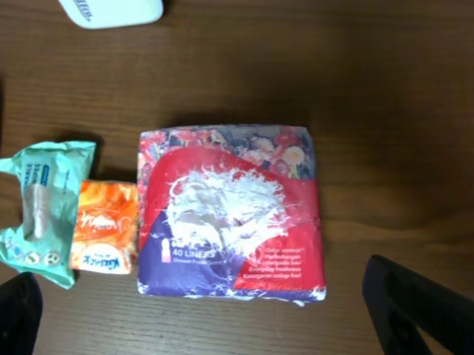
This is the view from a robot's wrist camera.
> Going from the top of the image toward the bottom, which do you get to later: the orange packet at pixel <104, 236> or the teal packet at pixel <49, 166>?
the orange packet
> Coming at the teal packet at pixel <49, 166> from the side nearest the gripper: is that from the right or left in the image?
right
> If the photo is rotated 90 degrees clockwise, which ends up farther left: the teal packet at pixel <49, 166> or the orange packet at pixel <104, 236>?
the orange packet
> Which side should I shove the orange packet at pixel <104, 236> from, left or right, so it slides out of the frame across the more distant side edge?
left
